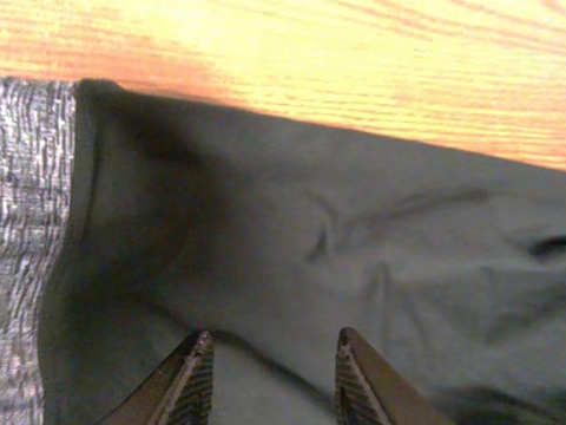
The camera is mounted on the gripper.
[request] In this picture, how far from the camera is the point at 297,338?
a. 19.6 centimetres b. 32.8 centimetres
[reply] a.
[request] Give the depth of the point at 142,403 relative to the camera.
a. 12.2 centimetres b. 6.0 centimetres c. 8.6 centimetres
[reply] b.
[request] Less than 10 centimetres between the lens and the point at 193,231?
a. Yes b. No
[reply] b.
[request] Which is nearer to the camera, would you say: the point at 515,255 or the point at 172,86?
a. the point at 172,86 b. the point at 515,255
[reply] a.
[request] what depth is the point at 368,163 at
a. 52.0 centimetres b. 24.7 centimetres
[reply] b.
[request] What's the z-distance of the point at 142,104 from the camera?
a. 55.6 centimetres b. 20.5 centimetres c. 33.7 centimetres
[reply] b.
